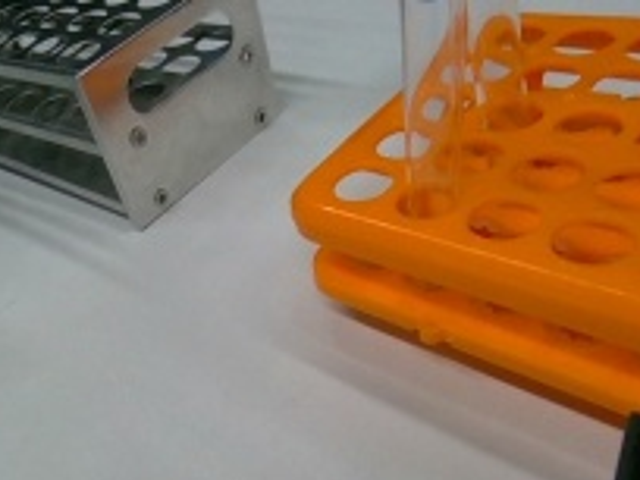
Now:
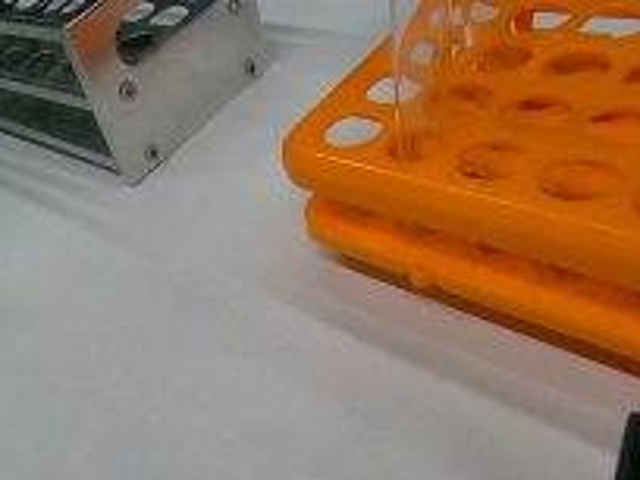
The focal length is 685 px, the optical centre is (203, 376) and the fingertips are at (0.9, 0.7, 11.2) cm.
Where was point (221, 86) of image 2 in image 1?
[231, 133]
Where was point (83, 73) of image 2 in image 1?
[93, 119]
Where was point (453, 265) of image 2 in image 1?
[462, 322]
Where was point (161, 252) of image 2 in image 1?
[167, 298]
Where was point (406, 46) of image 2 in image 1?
[417, 102]
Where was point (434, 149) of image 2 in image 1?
[444, 205]
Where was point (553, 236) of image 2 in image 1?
[564, 298]
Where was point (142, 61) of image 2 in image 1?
[154, 108]
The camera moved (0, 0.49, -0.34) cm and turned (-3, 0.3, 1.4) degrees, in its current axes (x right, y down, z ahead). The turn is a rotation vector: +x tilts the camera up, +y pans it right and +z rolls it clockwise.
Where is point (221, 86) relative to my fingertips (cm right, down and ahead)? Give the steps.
In image 1: (231, 133)
Lens distortion: small
With the camera's turn undone = (231, 133) rotated by (3, -0.3, -1.4) degrees = (221, 91)
Parallax in y = 91 - 86 = 5 px, too small to triangulate
Estimated depth ≈ 32.3 cm
Right of the camera = (x - centre x) * depth / focal length = (221 - 203) * 32.3 / 685 = 0.8 cm
Down from the camera = (y - centre y) * depth / focal length = (86 - 376) * 32.3 / 685 = -13.7 cm
From the fingertips = (right, down, depth) - fingertips = (0.8, -13.7, 32.3) - (0.9, 0.7, 11.2) = (-0.1, -14.4, 21.1) cm
Would the fingertips close on that exact spot? no
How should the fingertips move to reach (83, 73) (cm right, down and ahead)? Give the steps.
In image 1: (93, 119)
Lens distortion: small
With the camera's turn undone = (93, 119) rotated by (3, -0.3, -1.4) degrees = (80, 80)
Parallax in y = 80 - 73 = 7 px, too small to triangulate
Estimated depth ≈ 27.1 cm
Right of the camera = (x - centre x) * depth / focal length = (83 - 203) * 27.1 / 685 = -4.7 cm
Down from the camera = (y - centre y) * depth / focal length = (73 - 376) * 27.1 / 685 = -12.0 cm
From the fingertips = (right, down, depth) - fingertips = (-4.7, -12.0, 27.1) - (0.9, 0.7, 11.2) = (-5.6, -12.7, 15.9) cm
Would the fingertips close on that exact spot? no
